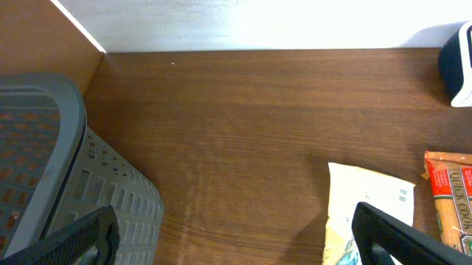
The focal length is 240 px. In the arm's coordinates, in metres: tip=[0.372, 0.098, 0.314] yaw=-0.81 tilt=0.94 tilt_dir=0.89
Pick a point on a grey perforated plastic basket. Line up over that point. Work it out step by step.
Grey perforated plastic basket: pixel (66, 175)
Spot straight below the gripper: (269, 245)
Gap right in the picture ~ -0.129 m
Gap up in the picture ~ 0.036 m
Picture right, in the arm's axes = (cos(yaw), sin(yaw)) = (cos(-0.81), sin(-0.81)) = (0.689, -0.724)
Picture up, in the arm's axes = (-sin(yaw), cos(yaw)) = (0.724, 0.689)
Move = gap right * picture right + gap up * picture up = -0.129 * (0.689, -0.724) + 0.036 * (0.724, 0.689) = (-0.063, 0.118) m
Target = tip + move = (0.372, 0.098) + (-0.063, 0.118) = (0.309, 0.216) m
Length of the move = sqrt((-0.063)**2 + 0.118**2) = 0.134 m
Lined up before moving (within 0.02 m)? 0.134 >= 0.02, so no
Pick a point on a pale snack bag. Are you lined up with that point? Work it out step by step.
Pale snack bag: pixel (359, 184)
Spot straight below the gripper: (269, 245)
Gap right in the picture ~ 0.137 m
Gap up in the picture ~ 0.080 m
Picture right, in the arm's axes = (cos(yaw), sin(yaw)) = (cos(-0.81), sin(-0.81)) = (0.689, -0.724)
Picture up, in the arm's axes = (-sin(yaw), cos(yaw)) = (0.724, 0.689)
Move = gap right * picture right + gap up * picture up = 0.137 * (0.689, -0.724) + 0.080 * (0.724, 0.689) = (0.152, -0.044) m
Target = tip + move = (0.372, 0.098) + (0.152, -0.044) = (0.524, 0.054) m
Length of the move = sqrt(0.152**2 + (-0.044)**2) = 0.158 m
Lined up (within 0.02 m)? 0.158 >= 0.02, so no
